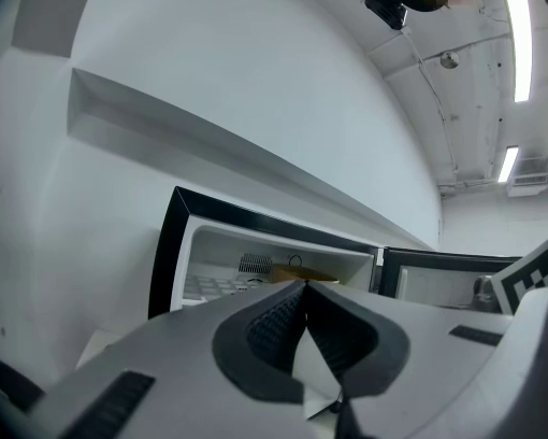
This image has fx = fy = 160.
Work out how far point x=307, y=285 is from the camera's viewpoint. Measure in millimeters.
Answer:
About 103 mm.
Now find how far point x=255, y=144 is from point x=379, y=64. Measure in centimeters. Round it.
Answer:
About 189 cm.
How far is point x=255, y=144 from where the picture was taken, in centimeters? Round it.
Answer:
About 50 cm.
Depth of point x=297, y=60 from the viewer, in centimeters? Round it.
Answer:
About 57 cm.
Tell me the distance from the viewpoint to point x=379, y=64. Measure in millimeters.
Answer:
About 1033 mm.
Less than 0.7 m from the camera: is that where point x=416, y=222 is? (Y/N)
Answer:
N.
